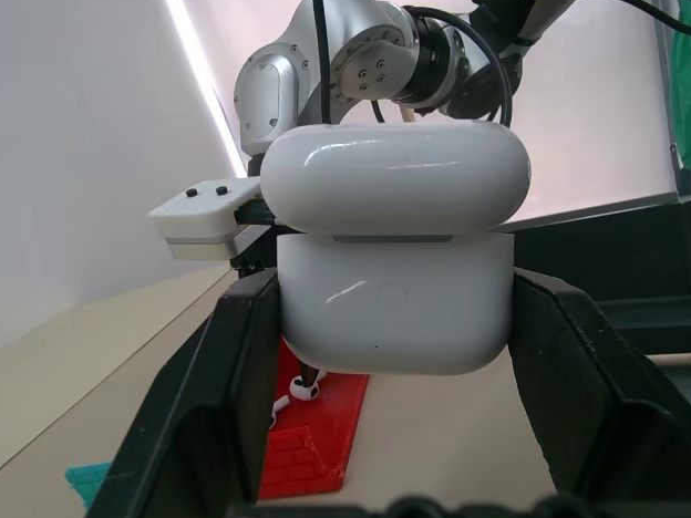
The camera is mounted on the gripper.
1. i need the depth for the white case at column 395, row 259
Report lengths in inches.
The depth is 3.3 in.
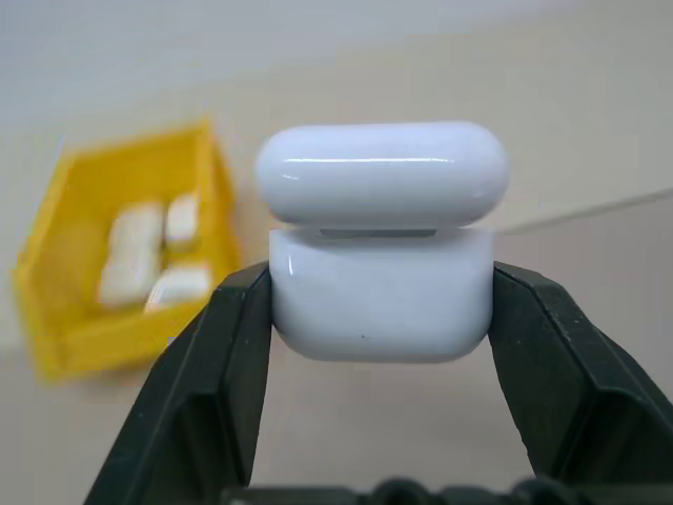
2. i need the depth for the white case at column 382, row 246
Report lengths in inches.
The depth is 3.4 in.
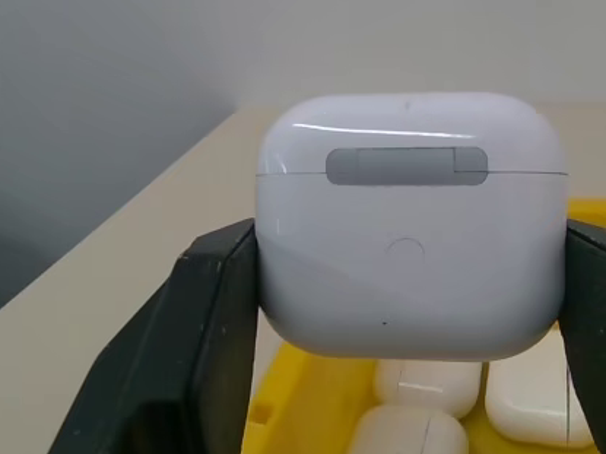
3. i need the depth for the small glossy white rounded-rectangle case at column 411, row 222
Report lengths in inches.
The depth is 3.4 in.
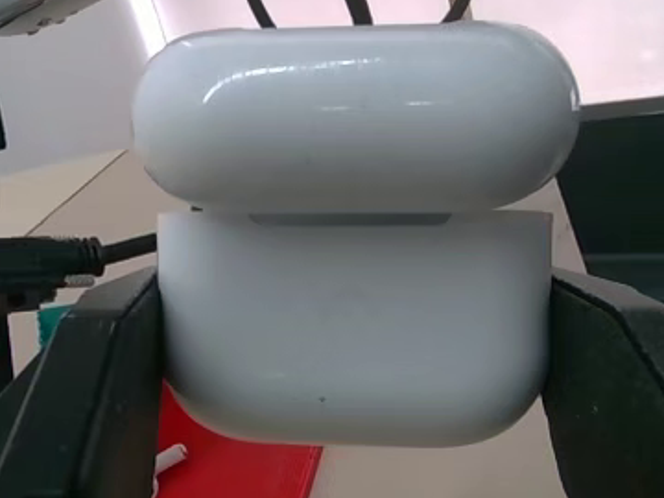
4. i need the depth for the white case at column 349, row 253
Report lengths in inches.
The depth is 3.4 in.
